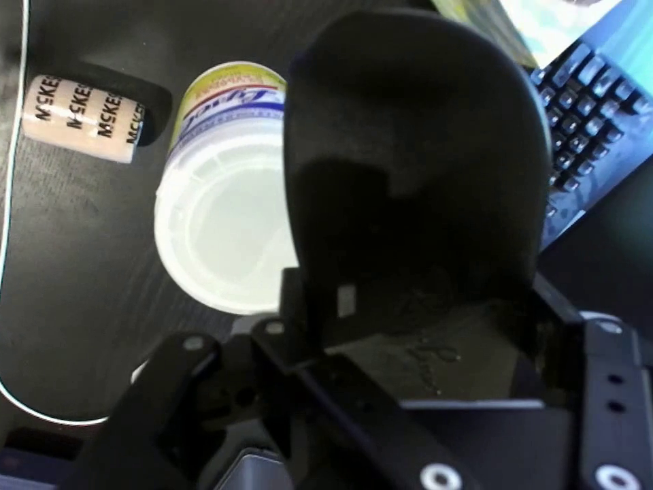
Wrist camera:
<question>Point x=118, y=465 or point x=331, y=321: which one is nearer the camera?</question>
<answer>point x=118, y=465</answer>
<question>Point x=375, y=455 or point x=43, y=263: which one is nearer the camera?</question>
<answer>point x=375, y=455</answer>
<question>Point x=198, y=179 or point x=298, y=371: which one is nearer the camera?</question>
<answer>point x=298, y=371</answer>
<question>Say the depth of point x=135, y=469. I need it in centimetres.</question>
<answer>7.8</answer>
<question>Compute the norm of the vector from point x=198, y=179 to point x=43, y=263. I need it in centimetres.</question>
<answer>31.7</answer>
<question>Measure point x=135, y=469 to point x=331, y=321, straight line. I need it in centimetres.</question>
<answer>7.2</answer>
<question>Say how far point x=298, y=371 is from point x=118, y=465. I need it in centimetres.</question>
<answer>3.5</answer>
